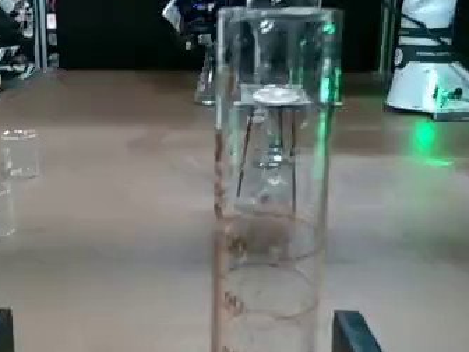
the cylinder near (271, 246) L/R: Right
